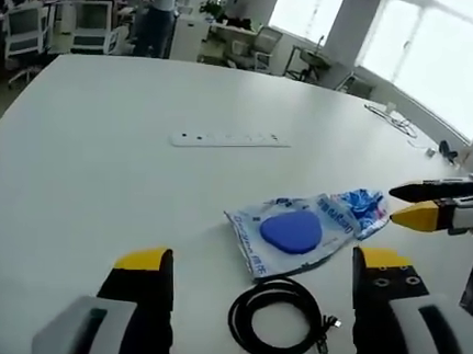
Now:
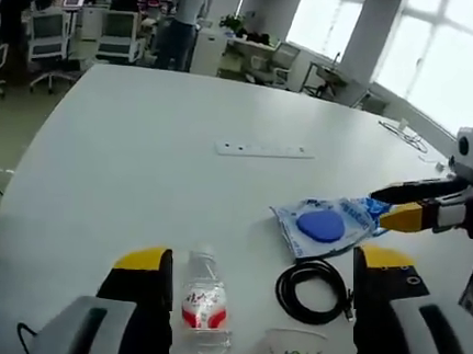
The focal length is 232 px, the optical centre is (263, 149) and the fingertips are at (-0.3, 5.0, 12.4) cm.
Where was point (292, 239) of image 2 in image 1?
[251, 253]
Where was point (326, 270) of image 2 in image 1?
[293, 292]
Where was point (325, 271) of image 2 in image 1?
[291, 294]
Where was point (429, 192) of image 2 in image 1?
[448, 192]
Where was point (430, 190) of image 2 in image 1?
[450, 190]
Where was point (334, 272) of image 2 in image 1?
[304, 293]
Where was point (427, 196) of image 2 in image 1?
[445, 196]
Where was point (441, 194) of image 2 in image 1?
[459, 195]
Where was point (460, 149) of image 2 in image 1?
out of view
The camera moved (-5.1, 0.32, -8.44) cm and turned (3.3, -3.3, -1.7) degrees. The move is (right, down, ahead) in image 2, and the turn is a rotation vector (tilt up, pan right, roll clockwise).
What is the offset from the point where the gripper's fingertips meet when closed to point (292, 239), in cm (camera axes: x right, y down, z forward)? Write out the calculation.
Match in image 1: (251, 253)
Lens distortion: too large to triangulate
Estimated depth: about 35.6 cm
Right of the camera: about 4.8 cm
Down from the camera: about 14.8 cm
Offset = (right, down, depth) - fingertips = (4.8, 14.8, 35.6) - (-0.3, 5.0, 12.4) = (5.1, 9.8, 23.2) cm
Is that point where the fingertips would close? no
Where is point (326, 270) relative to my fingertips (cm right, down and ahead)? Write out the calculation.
Match in image 1: (293, 292)
Lens distortion: large, but it mostly cancels out here
With the camera's turn undone = (293, 292) rotated by (-3.3, 3.3, 1.7) degrees = (303, 314)
Parallax in y = 314 - 270 = 44 px
Pixels from centre = 314 - 149 = 165 px
Depth = (focal length * move down - pixels from centre * move ahead) / parallax = (232 * 0.32 - 165 * (-8.44)) / 44 = (74.24 - (-1392.6)) / 44 = 1466.84 / 44 = 33.3 cm
Right of the camera: about 10.4 cm
Down from the camera: about 20.0 cm
Offset = (right, down, depth) - fingertips = (10.4, 20.0, 33.3) - (-0.3, 5.0, 12.4) = (10.7, 15.0, 20.9) cm
Is that point where the fingertips would close? no
